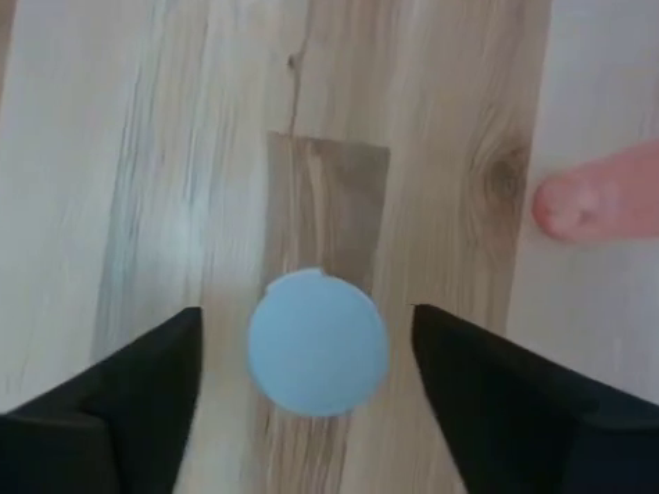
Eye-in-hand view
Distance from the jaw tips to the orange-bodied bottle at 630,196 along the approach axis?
0.6 centimetres.

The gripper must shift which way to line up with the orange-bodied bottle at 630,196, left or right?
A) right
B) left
A) right

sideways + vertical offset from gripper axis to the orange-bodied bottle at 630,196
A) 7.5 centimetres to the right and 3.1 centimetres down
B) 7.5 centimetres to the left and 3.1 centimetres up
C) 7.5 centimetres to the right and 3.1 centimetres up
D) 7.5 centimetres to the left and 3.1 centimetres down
C) 7.5 centimetres to the right and 3.1 centimetres up

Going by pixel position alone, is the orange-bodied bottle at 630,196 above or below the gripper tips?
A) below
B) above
B) above

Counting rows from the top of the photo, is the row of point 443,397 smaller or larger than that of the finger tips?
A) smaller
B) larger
B) larger

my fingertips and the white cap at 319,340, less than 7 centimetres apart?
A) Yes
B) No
A) Yes

